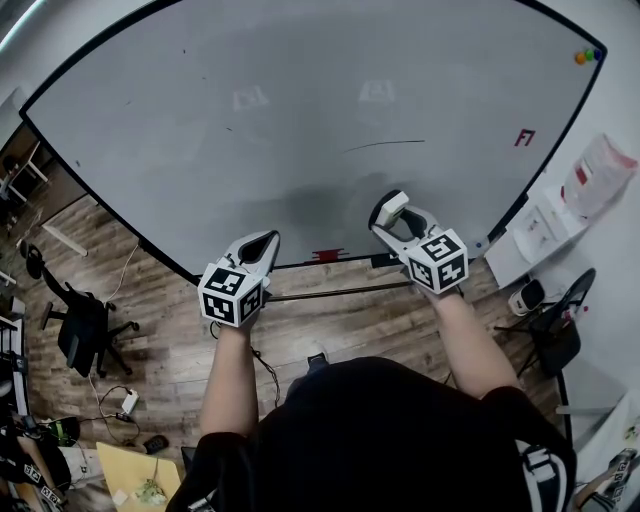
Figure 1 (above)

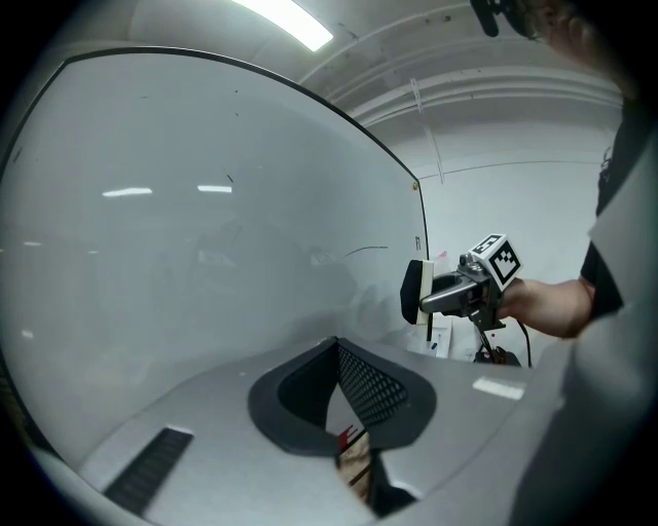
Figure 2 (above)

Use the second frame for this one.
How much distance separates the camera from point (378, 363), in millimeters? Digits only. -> 73
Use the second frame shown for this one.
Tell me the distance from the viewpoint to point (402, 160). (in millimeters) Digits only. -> 1464
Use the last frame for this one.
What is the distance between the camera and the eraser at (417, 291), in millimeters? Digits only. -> 240
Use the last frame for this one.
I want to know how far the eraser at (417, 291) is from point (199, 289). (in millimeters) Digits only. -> 308
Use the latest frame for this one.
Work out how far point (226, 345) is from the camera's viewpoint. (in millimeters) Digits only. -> 151
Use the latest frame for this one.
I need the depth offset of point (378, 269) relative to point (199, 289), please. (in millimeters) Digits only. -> 227
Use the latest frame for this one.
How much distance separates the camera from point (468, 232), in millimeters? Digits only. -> 1125
